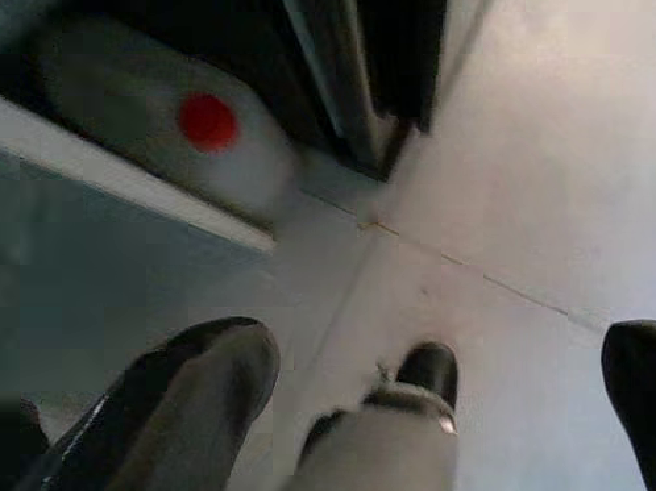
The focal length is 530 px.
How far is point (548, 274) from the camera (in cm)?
62.8
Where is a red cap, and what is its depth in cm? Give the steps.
Location: (210, 120)
Edge pixels: (188, 141), (225, 104)
Size in pixels = sqrt((225 - 188)**2 + (141 - 104)**2) = 52 px
Real size ~ 4.2 cm
Depth = focal length * real size / size in pixels = 530 * 4.2 / 52 = 42.8 cm
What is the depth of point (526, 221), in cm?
63.3
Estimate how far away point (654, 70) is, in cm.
63.6
